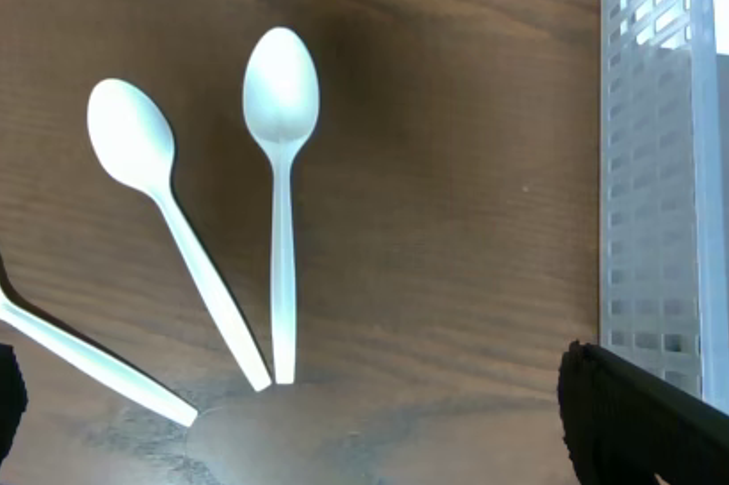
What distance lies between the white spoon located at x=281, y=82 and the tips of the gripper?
The straight-line distance between the gripper tips and the white spoon located at x=281, y=82 is 20 cm.
